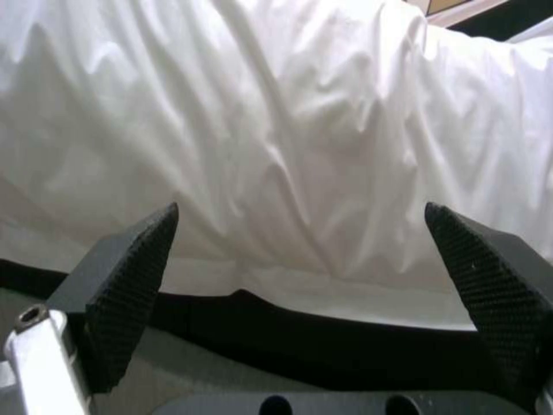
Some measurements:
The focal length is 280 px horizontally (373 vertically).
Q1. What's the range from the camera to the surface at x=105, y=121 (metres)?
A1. about 0.238 m

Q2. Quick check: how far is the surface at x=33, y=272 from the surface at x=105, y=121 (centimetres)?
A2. about 22.9 cm

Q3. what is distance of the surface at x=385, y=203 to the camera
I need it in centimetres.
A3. about 25.4 cm

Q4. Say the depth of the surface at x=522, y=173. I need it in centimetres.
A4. about 24.0 cm

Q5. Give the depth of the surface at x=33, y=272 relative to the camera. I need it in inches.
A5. about 13.9 in

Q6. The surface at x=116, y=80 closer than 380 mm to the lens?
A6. yep

